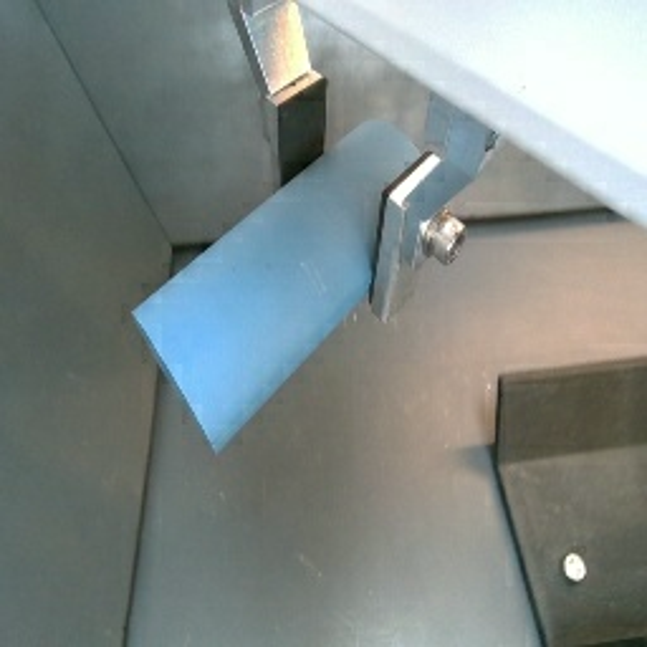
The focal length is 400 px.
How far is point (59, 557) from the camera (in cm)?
17.9
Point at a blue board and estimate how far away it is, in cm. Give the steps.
Position in the image: (233, 327)
Endpoints: (174, 382), (412, 144)
Apparent size = √((412 - 174)² + (382 - 144)²) = 337 px
Real size ≈ 11.0 cm
Distance = focal length × real size / apparent size = 400 × 11.0 / 337 = 13.1 cm
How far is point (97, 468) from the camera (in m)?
0.20
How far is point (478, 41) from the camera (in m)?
0.06
